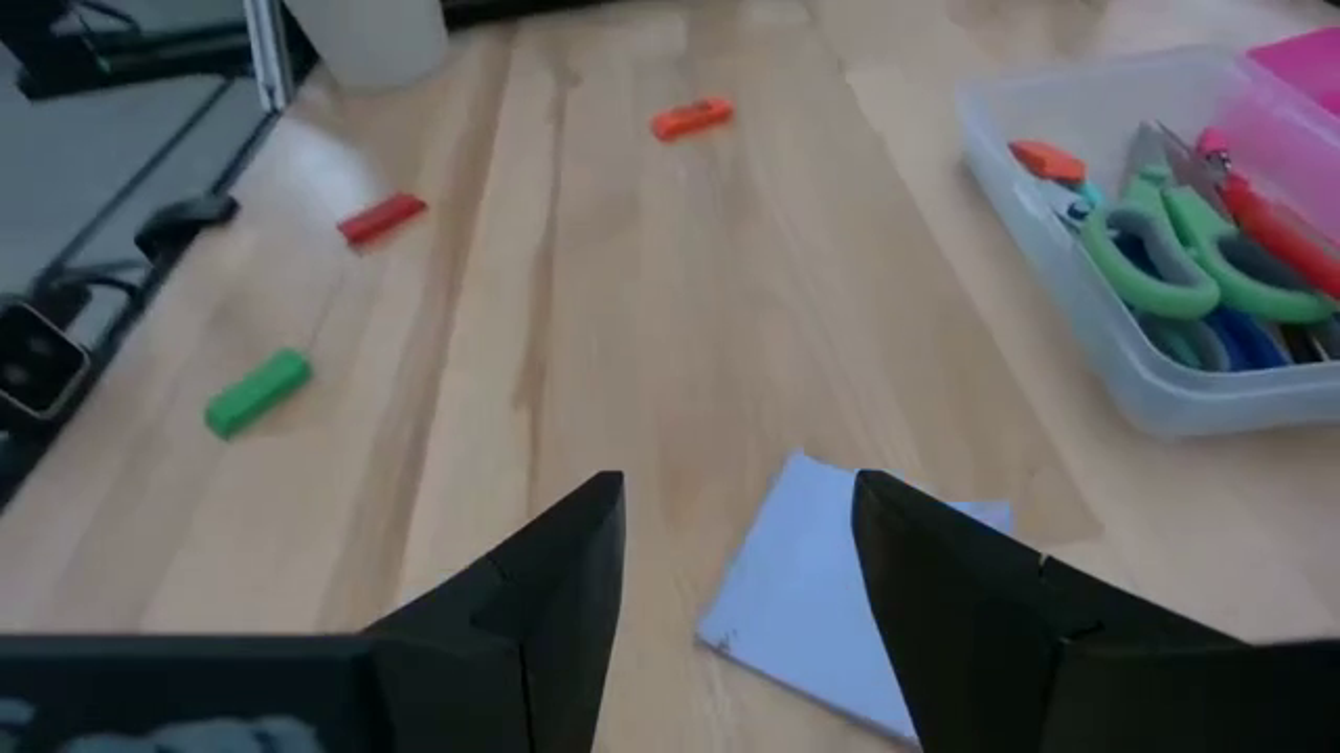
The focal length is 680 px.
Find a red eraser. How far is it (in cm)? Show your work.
Pixel: (380, 218)
Opposite edges: (347, 235), (420, 199)
Size in the image = √((420 − 347)² + (235 − 199)²) = 81 px
Physical size ≈ 4.6 cm
Distance from the camera = focal length × physical size ÷ size in the image = 680 × 4.6 ÷ 81 = 38.6 cm
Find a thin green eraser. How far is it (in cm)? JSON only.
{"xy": [281, 375], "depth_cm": 30.8}
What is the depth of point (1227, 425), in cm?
21.7
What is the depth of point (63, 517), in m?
0.276
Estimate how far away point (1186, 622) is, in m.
0.061
